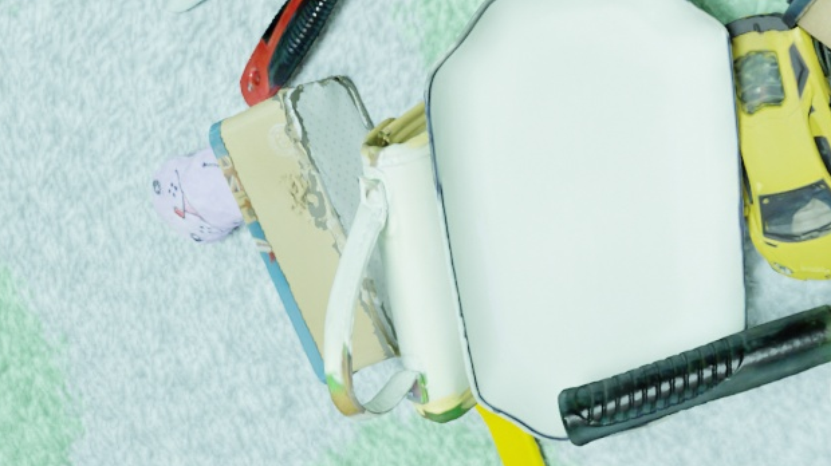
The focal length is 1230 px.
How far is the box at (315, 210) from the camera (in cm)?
72.8
